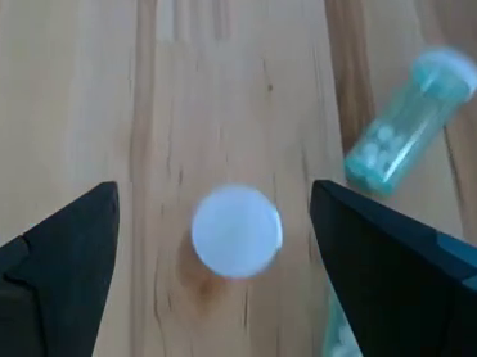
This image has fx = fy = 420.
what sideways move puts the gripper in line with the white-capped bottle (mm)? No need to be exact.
right by 6 millimetres

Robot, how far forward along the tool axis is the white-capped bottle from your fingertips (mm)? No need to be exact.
10 millimetres

